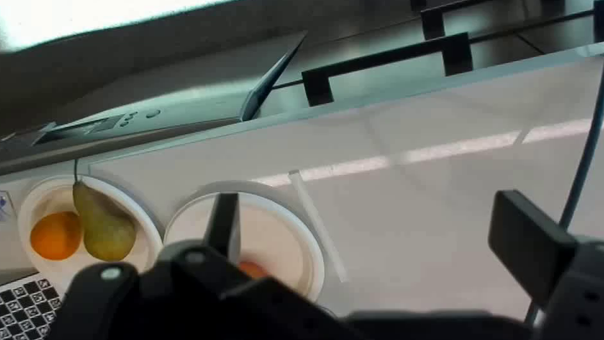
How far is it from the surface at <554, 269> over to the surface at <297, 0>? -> 1161 millimeters
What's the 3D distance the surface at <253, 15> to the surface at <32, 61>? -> 693 millimeters
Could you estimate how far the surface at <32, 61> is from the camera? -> 1357 millimeters
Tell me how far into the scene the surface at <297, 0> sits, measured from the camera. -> 1193 millimeters
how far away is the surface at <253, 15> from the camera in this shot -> 1221 millimeters
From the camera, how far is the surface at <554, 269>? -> 131 millimeters
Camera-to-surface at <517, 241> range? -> 148 millimeters
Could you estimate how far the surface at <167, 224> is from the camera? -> 661 millimeters
